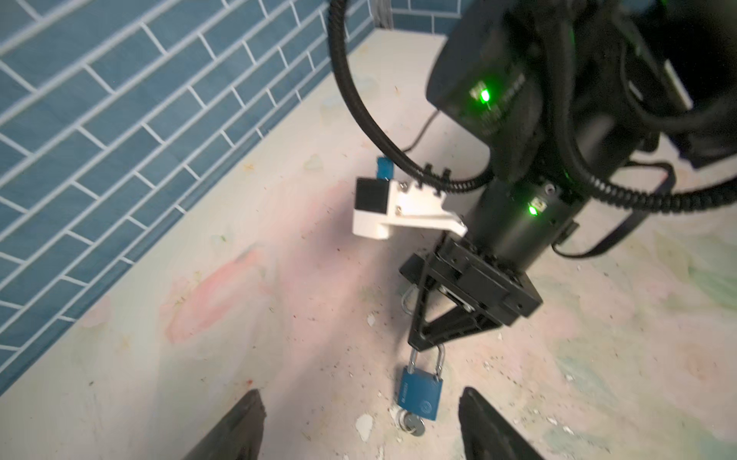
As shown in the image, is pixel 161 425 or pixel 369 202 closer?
pixel 369 202

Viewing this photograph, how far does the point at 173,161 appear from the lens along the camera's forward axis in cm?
46.0

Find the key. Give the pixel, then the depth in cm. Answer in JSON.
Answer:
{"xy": [413, 424], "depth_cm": 25.0}

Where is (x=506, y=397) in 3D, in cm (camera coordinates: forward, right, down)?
(24.3, 14.0, 12.8)

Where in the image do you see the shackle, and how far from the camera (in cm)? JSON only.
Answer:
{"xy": [440, 360], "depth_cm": 25.4}

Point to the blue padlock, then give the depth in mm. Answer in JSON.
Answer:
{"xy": [420, 394], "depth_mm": 239}

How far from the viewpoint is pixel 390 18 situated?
0.65 m

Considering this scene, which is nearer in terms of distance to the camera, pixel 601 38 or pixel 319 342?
pixel 601 38

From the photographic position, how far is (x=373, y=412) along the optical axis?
0.867 feet

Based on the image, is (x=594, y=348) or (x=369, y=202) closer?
(x=369, y=202)

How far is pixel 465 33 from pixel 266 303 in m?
0.33

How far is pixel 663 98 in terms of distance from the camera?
11.6 cm

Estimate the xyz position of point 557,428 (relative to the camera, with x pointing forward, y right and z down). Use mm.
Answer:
(225, 175, 145)

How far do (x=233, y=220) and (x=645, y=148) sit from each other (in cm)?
48.0

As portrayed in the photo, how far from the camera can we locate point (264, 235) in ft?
1.35

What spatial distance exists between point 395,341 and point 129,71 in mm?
506

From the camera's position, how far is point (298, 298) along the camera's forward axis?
1.133 feet

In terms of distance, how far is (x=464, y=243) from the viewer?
0.569ft

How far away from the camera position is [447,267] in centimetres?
18.3

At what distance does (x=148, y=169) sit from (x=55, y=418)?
36.1 centimetres
